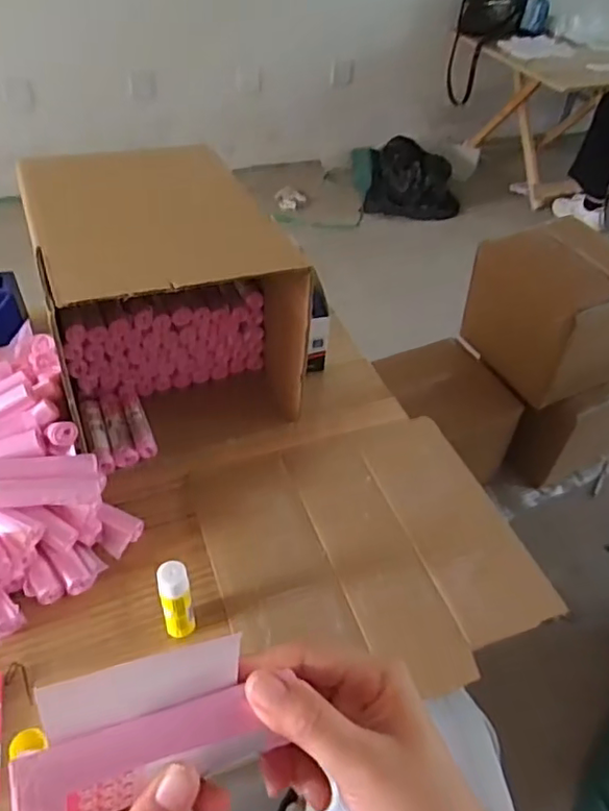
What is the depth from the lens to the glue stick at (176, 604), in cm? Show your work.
Opposite edges: (169, 560), (182, 638)
Physical size parallel to the image plane ≈ 8.0 cm
Size in the image = sqrt((182 - 169)^2 + (638 - 560)^2) = 79 px
Focal length ≈ 620 px
Depth = focal length * physical size / size in the image = 620 * 8.0 / 79 = 62.8 cm
